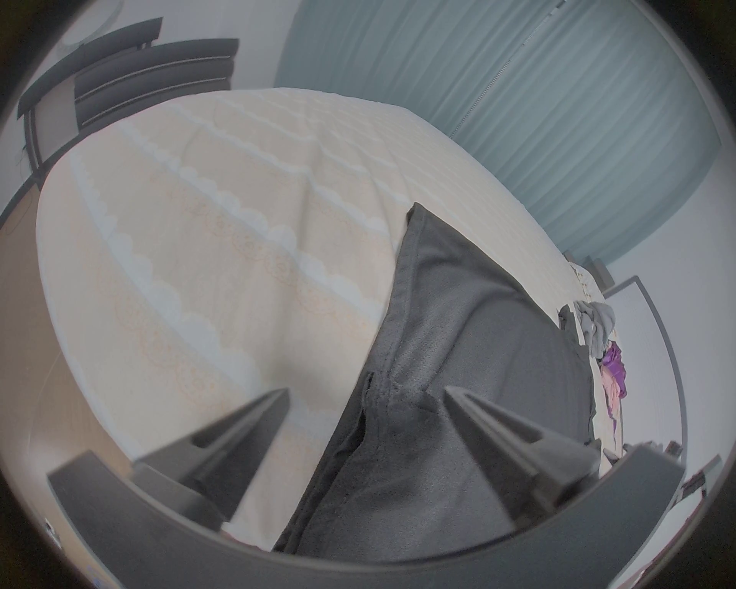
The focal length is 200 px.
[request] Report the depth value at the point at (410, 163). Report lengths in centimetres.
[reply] 31.6 cm
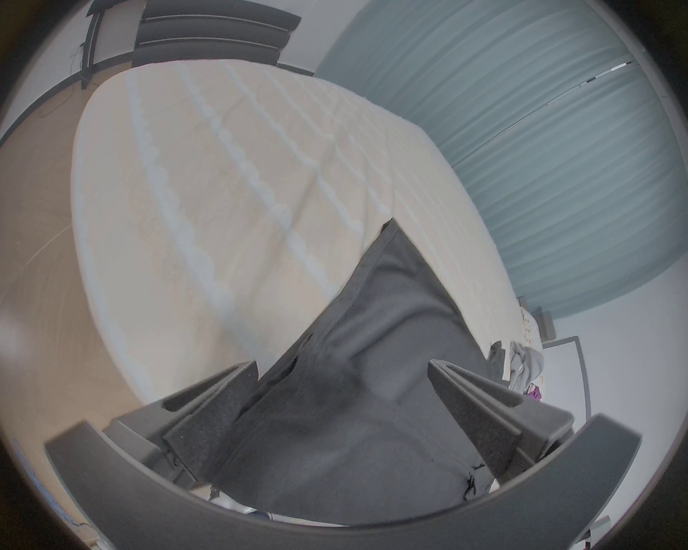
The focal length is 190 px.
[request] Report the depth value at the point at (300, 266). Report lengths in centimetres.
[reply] 15.3 cm
